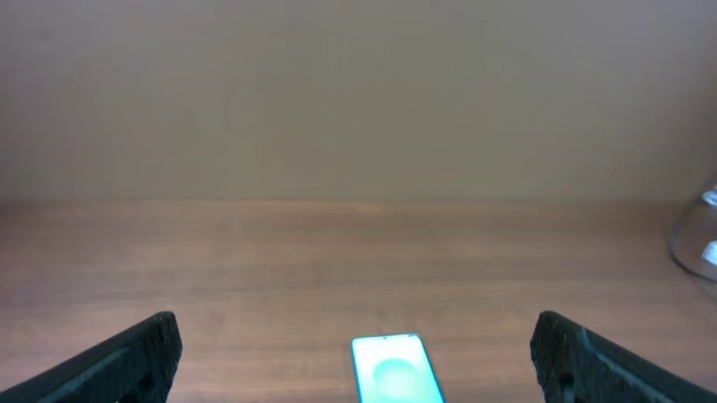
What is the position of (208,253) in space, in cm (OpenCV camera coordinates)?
(-20.0, 6.8, 48.2)

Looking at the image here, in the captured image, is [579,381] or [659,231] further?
[659,231]

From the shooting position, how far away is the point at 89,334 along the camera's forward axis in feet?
1.145

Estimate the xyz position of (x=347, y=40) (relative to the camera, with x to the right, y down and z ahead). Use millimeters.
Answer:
(-18, -245, 550)

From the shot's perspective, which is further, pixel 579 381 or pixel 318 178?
pixel 318 178

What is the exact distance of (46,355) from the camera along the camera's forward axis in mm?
324

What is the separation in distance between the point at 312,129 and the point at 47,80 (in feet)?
1.277

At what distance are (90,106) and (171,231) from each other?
0.770 feet

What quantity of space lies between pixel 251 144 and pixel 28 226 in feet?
1.102

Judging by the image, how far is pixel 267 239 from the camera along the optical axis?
20.50 inches

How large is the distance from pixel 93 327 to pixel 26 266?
0.168 m

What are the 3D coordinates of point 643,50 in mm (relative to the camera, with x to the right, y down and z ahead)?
(470, -251, 594)

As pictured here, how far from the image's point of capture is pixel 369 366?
0.324m

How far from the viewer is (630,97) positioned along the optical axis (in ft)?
2.061

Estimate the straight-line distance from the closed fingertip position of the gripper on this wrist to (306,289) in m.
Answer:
0.342

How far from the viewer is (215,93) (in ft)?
1.846

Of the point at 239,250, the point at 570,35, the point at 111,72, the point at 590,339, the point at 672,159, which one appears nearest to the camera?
the point at 590,339

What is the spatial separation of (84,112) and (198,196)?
0.679ft

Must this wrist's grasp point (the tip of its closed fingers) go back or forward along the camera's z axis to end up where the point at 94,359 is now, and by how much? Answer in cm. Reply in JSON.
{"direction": "back", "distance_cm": 2.8}

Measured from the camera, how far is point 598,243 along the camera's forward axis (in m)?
0.554

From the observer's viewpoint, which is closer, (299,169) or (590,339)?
(590,339)

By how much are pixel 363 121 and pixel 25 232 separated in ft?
1.699

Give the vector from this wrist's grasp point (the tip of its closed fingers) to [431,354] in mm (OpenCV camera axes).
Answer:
(70, 112, 252)

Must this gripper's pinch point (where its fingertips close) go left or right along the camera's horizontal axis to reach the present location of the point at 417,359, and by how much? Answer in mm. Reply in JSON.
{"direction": "right", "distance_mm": 54}

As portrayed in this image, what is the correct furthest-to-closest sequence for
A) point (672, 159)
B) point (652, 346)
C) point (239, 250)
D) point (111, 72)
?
point (672, 159)
point (111, 72)
point (239, 250)
point (652, 346)

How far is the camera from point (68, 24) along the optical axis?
19.45 inches

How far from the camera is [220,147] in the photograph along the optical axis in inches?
23.61
